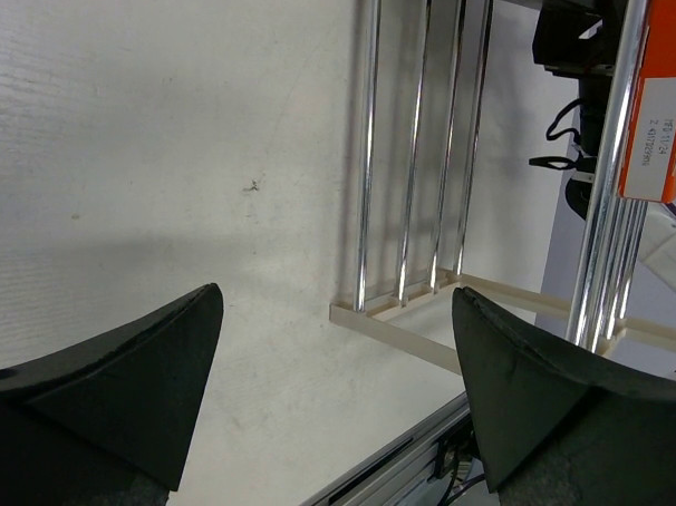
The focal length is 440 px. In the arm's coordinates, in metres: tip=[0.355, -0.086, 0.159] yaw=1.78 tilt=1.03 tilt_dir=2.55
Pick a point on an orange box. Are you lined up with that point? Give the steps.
Orange box: at (669, 132)
Where the gripper would land, going straight down: (145, 231)
Error right in the image ≈ 0.170 m
Error up in the image ≈ 0.055 m
Image right, in the arm's axes = (cos(yaw), sin(yaw)) = (cos(1.78), sin(1.78)) = (-0.208, 0.978)
Image up, in the arm's axes = (-sin(yaw), cos(yaw)) = (-0.978, -0.208)
Move = error right × image right + error up × image up = 0.170 × (-0.208, 0.978) + 0.055 × (-0.978, -0.208) = (-0.089, 0.155) m
Target = tip + move = (0.355, -0.086) + (-0.089, 0.155) = (0.266, 0.069) m
Distance to move = √((-0.089)² + 0.155²) = 0.179 m
Lined up (within 0.02 m)? 0.179 ≥ 0.02, so no
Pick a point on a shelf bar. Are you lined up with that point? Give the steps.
Shelf bar: at (485, 27)
Where the gripper would land, going straight down: (145, 231)
Error right in the image ≈ 0.345 m
Error up in the image ≈ 0.159 m
Image right, in the arm's axes = (cos(yaw), sin(yaw)) = (cos(1.78), sin(1.78)) = (-0.208, 0.978)
Image up, in the arm's axes = (-sin(yaw), cos(yaw)) = (-0.978, -0.208)
Move = error right × image right + error up × image up = 0.345 × (-0.208, 0.978) + 0.159 × (-0.978, -0.208) = (-0.227, 0.304) m
Target = tip + move = (0.355, -0.086) + (-0.227, 0.304) = (0.128, 0.218) m
Distance to move = √((-0.227)² + 0.304²) = 0.379 m
Lined up (within 0.02 m)? 0.379 ≥ 0.02, so no
